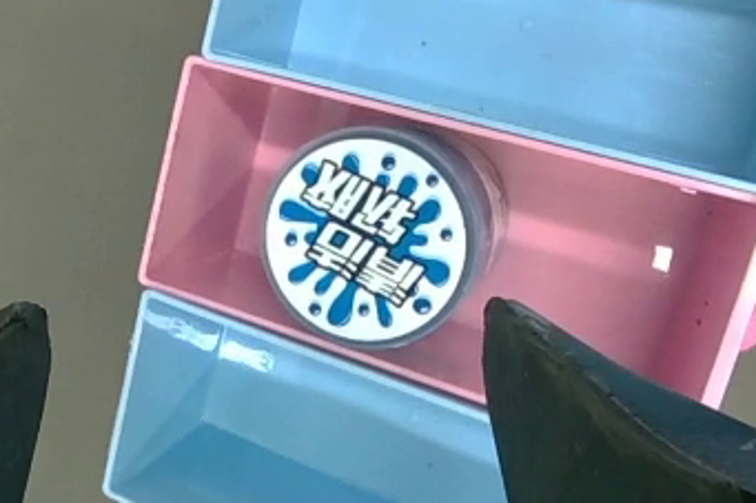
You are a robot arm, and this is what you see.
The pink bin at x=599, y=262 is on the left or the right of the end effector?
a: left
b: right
b
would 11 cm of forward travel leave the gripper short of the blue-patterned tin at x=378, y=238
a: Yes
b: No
b
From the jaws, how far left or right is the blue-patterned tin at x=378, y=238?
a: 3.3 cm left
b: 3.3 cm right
b
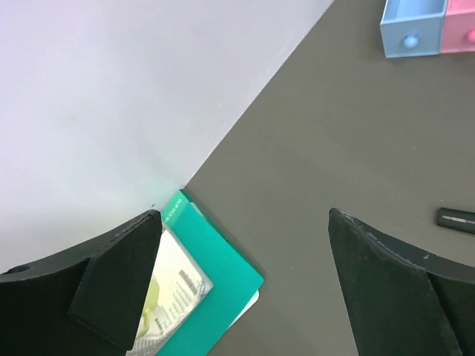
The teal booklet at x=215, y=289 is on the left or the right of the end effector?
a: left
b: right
a
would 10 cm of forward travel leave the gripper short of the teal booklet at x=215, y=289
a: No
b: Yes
a
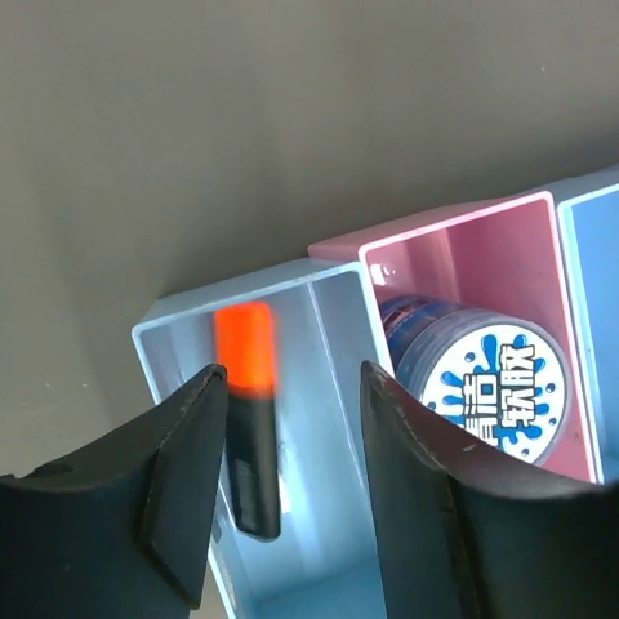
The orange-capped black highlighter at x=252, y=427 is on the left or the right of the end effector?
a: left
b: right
a
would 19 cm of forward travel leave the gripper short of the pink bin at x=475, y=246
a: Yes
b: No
b
